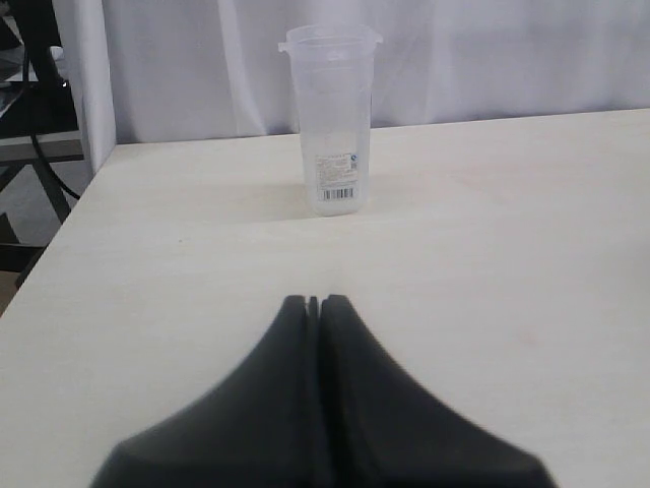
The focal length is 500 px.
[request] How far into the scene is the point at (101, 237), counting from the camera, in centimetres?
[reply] Roughly 48.9 centimetres from the viewpoint.
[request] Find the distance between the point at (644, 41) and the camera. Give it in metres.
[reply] About 0.654 metres.
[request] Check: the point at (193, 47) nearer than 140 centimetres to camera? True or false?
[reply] True.
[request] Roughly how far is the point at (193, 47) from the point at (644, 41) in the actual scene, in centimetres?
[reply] 57.4 centimetres
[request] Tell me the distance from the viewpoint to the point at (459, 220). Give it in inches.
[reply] Looks like 19.0 inches.
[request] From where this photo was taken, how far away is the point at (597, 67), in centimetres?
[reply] About 66.6 centimetres.
